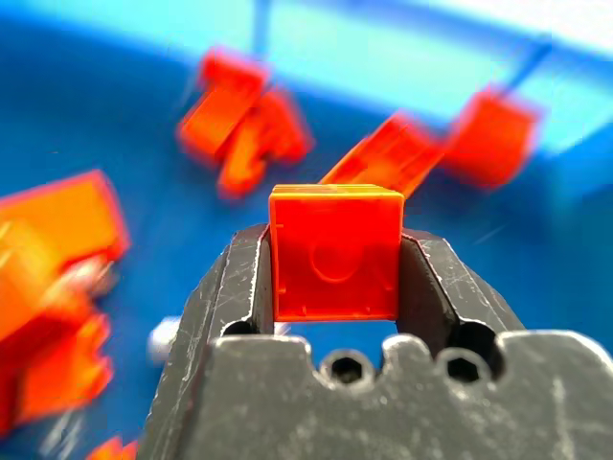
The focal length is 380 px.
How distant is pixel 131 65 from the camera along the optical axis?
214 millimetres

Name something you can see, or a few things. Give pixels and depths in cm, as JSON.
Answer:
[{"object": "orange block", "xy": [334, 252], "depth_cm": 9.0}]

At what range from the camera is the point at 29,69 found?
0.675 ft

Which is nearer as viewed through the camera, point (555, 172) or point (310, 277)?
point (310, 277)

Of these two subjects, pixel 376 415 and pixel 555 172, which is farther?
pixel 555 172

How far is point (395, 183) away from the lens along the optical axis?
18.3 centimetres

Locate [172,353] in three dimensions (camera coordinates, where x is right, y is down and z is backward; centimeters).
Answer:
(-2.1, 2.0, -6.2)

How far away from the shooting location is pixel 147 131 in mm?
204

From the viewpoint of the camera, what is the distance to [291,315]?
9.4cm

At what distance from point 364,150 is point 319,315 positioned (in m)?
0.108

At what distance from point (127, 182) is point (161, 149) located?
25mm

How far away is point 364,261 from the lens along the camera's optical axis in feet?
0.295

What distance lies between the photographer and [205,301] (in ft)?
0.231

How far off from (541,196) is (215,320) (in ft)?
0.737

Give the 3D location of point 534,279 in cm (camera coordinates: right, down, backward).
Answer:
(12.7, 2.7, -20.4)

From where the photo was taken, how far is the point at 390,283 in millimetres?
90

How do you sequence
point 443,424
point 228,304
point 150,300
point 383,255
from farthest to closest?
point 150,300, point 383,255, point 228,304, point 443,424
